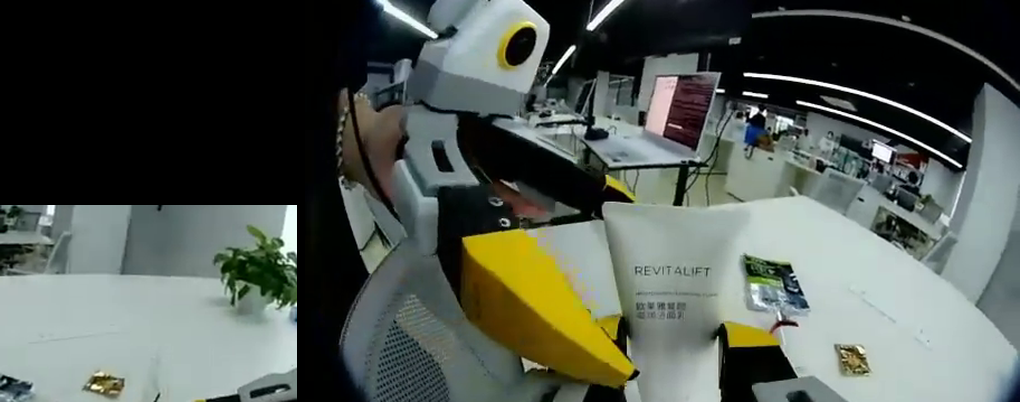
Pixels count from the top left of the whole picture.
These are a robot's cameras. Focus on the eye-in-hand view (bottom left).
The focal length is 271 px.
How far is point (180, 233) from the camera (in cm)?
332.9
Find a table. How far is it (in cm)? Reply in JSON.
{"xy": [41, 326], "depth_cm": 65.8}
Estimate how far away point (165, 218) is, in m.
3.51
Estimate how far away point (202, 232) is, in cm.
304.5
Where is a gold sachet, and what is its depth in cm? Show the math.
Position in the image: (103, 384)
Opposite edges: (88, 380), (123, 389)
Apparent size = √((123 - 88)² + (389 - 380)²) = 36 px
Actual size ≈ 6.4 cm
Depth = focal length · actual size / apparent size = 271 · 6.4 / 36 = 48.2 cm
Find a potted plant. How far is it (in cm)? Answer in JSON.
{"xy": [263, 269], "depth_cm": 94.7}
